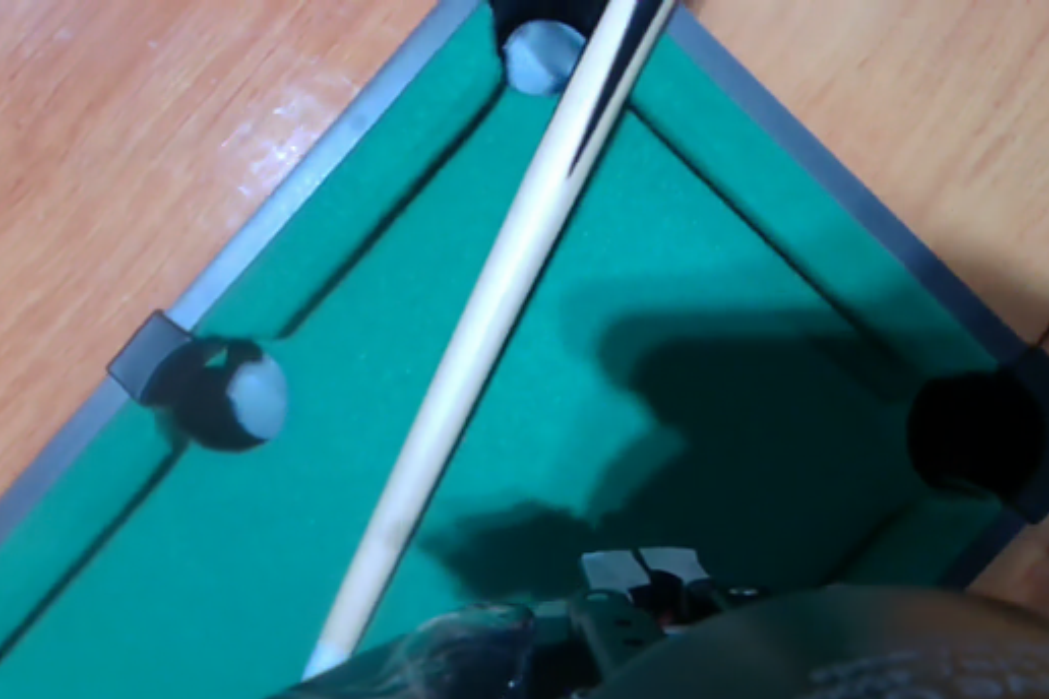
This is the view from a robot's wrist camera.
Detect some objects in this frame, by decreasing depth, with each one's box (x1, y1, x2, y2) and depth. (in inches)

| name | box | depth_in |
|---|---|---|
| white ball | [502, 20, 585, 96] | 12.1 |
| white ball | [228, 356, 289, 441] | 11.5 |
| wooden cue stick | [305, 0, 673, 679] | 9.7 |

